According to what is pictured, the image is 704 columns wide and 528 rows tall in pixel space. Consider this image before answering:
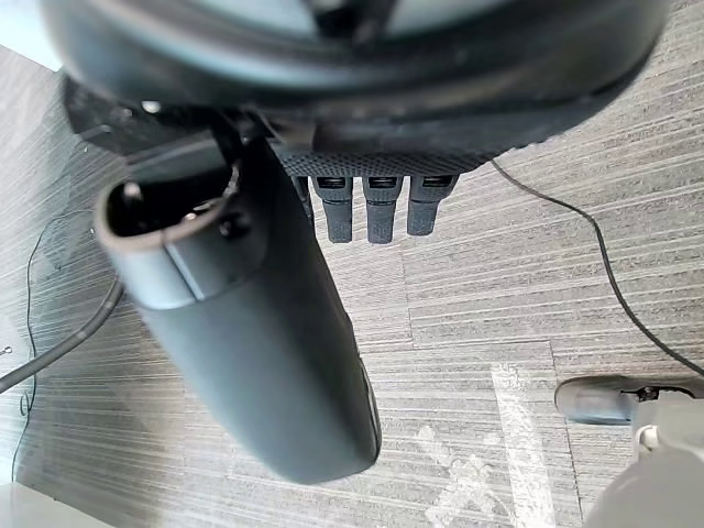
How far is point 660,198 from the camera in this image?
0.519 metres

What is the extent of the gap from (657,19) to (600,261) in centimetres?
61.4

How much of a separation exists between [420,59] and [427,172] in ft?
0.178

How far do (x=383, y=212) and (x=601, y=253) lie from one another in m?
0.544

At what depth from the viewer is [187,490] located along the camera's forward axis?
0.947m

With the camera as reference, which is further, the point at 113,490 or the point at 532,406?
the point at 113,490

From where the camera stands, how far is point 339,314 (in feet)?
0.212

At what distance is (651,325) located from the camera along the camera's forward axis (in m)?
0.506

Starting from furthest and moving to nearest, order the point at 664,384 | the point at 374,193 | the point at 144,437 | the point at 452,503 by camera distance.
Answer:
the point at 144,437, the point at 452,503, the point at 664,384, the point at 374,193

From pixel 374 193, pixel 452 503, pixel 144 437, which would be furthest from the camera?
pixel 144 437

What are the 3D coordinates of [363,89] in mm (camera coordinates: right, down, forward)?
(1, -24, 44)

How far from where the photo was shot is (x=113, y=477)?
1131mm

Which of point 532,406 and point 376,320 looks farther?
point 376,320

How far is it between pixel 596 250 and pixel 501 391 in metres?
0.290

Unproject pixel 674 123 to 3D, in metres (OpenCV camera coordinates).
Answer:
(0.507, -0.231, 0.522)

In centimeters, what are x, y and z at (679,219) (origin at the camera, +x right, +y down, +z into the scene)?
(49.3, -7.5, 50.5)

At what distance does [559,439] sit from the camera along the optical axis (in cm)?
54.9

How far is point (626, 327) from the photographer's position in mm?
524

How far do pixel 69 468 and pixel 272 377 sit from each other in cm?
180.9

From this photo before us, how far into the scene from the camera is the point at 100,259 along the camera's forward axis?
1.360 metres

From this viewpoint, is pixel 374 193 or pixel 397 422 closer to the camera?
pixel 374 193

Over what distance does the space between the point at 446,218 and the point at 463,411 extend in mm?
376

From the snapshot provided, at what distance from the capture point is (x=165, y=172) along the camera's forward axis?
0.052 metres
